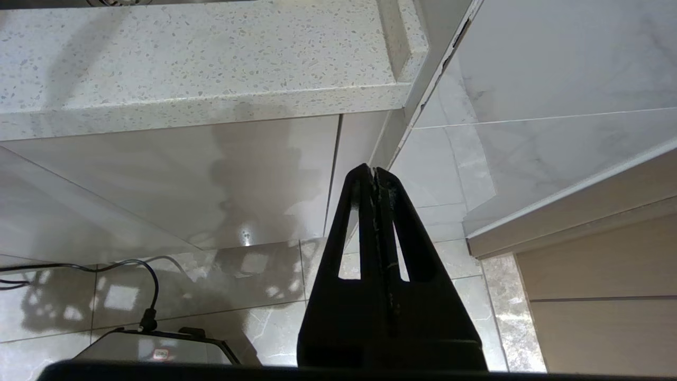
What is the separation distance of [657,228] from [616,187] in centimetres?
13.6

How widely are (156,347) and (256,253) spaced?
369 mm

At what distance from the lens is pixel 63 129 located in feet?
0.945

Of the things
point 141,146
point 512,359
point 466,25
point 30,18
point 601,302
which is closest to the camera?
point 466,25

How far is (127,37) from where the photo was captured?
28.7cm

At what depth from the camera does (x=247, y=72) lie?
0.281 m

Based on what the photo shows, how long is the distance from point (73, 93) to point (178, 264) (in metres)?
0.908

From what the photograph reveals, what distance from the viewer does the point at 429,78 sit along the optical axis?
267mm

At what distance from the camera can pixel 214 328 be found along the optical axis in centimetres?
104.8

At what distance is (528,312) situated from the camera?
3.342 ft

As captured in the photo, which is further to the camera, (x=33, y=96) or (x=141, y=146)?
(x=141, y=146)

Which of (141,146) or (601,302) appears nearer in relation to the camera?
(141,146)

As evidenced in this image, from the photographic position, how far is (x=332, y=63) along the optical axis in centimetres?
28.7

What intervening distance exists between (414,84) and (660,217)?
1.936 feet

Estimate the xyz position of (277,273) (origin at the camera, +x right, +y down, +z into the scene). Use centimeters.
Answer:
(-19.6, 25.6, 107.7)

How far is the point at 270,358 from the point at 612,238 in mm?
935

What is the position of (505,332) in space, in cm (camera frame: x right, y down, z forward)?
(48.8, 41.6, 101.0)

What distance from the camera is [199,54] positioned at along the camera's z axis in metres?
0.284

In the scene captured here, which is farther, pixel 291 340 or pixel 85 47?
pixel 291 340

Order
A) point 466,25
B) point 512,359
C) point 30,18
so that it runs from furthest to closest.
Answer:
point 512,359
point 30,18
point 466,25

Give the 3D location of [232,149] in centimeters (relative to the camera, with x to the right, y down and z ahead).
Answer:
(-12.7, -5.0, 40.6)

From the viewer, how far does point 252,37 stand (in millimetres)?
292

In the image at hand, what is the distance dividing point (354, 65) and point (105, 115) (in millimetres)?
207
